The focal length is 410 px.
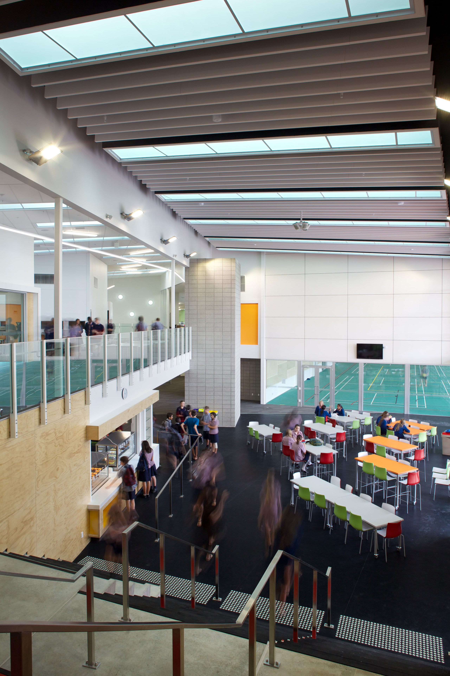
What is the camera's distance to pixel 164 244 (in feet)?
39.3

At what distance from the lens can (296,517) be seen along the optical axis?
27.0 ft

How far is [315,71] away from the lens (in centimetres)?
475

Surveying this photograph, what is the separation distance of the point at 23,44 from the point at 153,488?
835 centimetres

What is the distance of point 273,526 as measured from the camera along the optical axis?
311 inches

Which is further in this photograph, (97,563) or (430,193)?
(430,193)

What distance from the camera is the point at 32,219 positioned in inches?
414

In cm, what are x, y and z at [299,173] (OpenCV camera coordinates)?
(143, -313, 790)

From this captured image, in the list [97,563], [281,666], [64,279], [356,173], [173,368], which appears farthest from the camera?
[64,279]

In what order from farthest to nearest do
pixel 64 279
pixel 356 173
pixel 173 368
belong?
pixel 64 279 > pixel 173 368 > pixel 356 173

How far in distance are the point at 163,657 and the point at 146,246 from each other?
9732mm

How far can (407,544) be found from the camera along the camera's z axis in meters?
7.15

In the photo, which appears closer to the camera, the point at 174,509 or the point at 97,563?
the point at 97,563

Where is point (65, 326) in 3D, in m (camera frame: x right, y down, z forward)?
(-4.51, -0.33, 11.70)

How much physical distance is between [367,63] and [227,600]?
6734 millimetres

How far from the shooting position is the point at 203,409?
50.0 ft

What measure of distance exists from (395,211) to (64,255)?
11.3 metres

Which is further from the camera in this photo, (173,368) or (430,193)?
(173,368)

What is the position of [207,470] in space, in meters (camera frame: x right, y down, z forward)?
(-0.47, 3.55, 11.12)

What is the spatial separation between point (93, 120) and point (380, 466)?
862 centimetres

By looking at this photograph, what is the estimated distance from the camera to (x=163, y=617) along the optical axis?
11.9 ft

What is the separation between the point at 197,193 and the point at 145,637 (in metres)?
8.85

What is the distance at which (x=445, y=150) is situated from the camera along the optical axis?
19.2 feet
